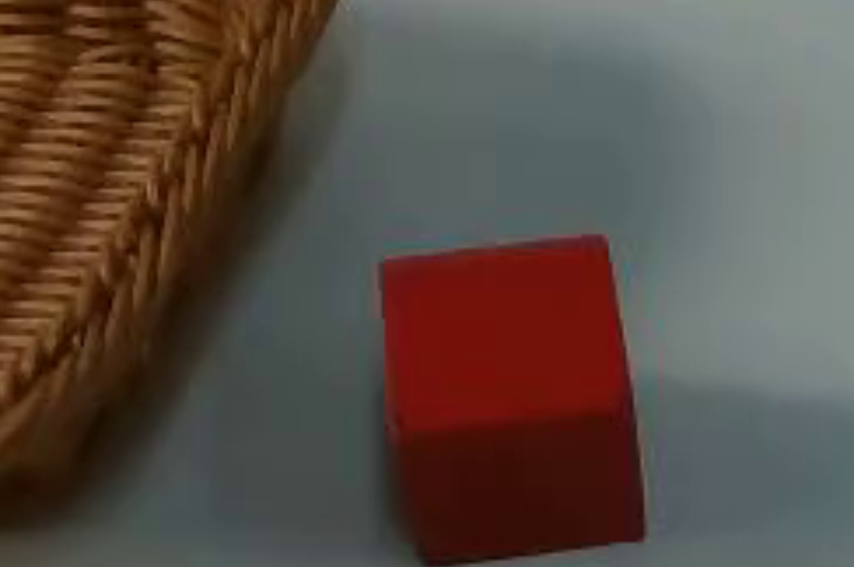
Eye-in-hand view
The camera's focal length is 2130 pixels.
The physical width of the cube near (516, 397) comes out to 5 centimeters.
